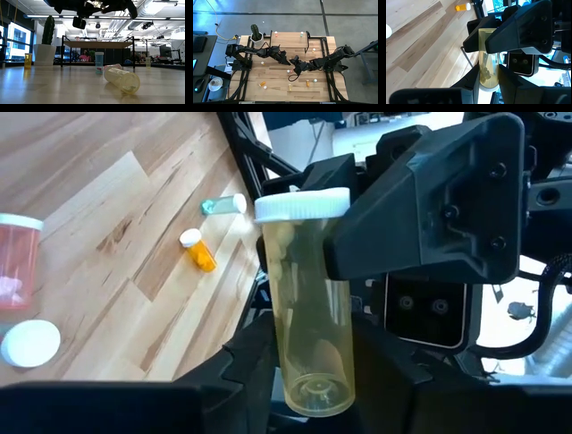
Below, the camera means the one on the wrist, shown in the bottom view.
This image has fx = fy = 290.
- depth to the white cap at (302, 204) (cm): 8.0
